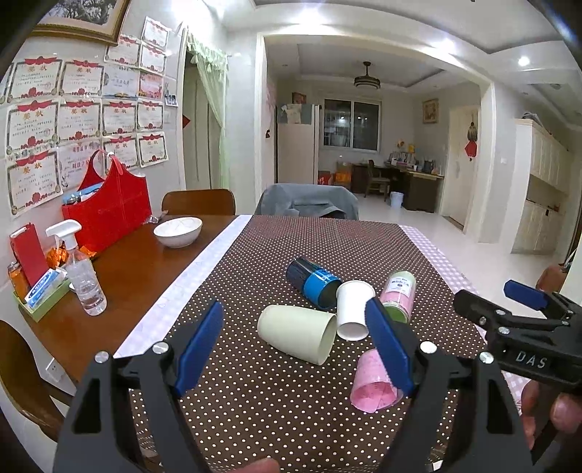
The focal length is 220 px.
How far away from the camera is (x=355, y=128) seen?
4.549m

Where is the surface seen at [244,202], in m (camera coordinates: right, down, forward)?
(-0.569, -0.484, 2.579)

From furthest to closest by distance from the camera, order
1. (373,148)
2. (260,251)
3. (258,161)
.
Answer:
1. (373,148)
2. (258,161)
3. (260,251)

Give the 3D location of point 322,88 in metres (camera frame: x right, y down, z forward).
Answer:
(0.665, -3.481, 4.127)

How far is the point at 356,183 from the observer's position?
463.1 centimetres

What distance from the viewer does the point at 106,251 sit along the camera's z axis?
0.607m

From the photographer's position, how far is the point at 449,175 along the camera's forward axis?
3243 mm

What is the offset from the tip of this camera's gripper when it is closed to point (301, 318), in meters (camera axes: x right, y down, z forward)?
(0.012, 0.067, 0.166)

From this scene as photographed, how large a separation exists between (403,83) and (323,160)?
2.671 meters

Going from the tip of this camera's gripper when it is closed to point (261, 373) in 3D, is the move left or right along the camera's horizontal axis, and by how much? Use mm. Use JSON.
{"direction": "left", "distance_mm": 45}

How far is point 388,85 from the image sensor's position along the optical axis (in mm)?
3729

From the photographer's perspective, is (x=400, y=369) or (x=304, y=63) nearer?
(x=400, y=369)

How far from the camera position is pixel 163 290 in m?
0.445

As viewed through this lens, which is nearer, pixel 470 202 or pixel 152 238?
pixel 152 238

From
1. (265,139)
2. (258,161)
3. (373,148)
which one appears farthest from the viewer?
(373,148)

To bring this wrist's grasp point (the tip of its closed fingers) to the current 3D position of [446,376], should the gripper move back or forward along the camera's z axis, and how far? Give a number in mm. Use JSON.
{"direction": "back", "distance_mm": 76}

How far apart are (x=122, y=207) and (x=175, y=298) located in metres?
0.577

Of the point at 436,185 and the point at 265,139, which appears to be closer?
the point at 265,139

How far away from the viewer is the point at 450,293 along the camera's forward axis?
1.417ft

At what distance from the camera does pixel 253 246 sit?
65.9cm

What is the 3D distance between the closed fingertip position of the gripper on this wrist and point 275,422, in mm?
202

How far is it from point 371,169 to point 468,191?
6.772 feet

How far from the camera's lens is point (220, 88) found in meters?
1.833

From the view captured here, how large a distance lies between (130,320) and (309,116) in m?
3.964

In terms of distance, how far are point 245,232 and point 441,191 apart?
13.366ft

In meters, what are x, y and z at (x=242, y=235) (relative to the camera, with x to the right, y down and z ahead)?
(-0.167, -0.029, 0.737)

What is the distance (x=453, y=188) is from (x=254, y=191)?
3.562 m
